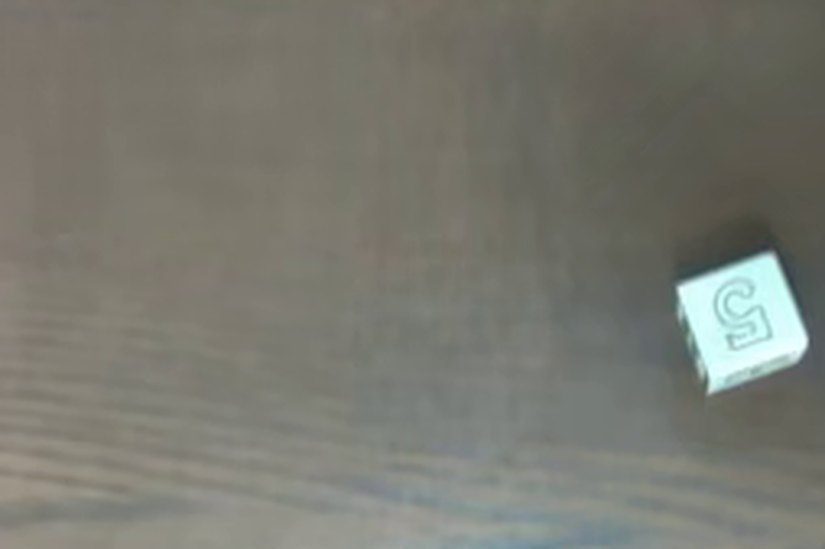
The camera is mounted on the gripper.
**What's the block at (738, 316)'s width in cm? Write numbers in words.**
Three centimetres.

